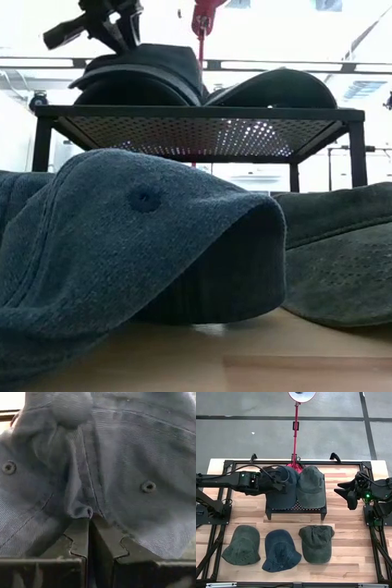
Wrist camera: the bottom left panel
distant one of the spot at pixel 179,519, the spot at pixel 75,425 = The spot at pixel 179,519.
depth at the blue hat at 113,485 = 4 in.
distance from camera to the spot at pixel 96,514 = 4 in.
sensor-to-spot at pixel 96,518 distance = 4 in.
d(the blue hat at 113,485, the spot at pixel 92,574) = 2 in.
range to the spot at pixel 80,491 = 4 in.
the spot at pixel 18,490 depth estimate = 4 in.
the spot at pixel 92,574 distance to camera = 3 in.
